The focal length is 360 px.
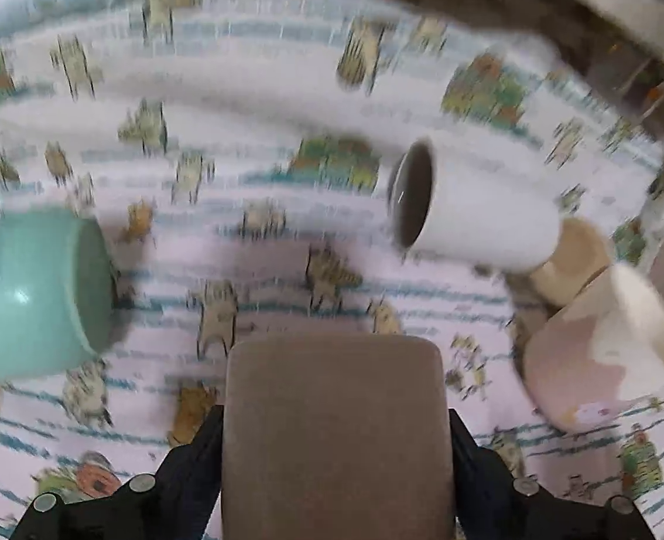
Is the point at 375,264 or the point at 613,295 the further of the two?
the point at 375,264

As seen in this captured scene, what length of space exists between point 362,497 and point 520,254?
0.695ft

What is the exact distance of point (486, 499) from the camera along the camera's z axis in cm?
6.7

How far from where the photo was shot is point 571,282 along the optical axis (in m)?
0.27

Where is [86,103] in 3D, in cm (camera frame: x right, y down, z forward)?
(-17.5, -12.8, 19.6)

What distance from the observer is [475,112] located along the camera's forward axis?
0.24 metres

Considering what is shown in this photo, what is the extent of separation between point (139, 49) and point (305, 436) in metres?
0.24

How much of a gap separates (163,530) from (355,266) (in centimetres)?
20.2

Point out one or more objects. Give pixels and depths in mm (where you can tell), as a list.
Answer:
- cat-print cloth (274, 279): 224 mm
- mint green cup (16, 294)
- grey-brown cup (338, 514): 74 mm

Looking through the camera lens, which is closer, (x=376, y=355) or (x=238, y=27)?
(x=376, y=355)

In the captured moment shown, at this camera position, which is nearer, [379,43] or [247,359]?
[247,359]

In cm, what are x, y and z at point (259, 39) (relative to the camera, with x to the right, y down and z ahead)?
(-4.4, -14.6, 18.9)

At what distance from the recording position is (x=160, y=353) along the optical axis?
0.589 ft

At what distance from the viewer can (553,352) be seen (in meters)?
0.18

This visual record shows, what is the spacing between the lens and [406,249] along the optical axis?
240mm

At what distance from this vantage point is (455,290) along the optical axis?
248mm

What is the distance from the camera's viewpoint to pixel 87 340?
13.0 centimetres
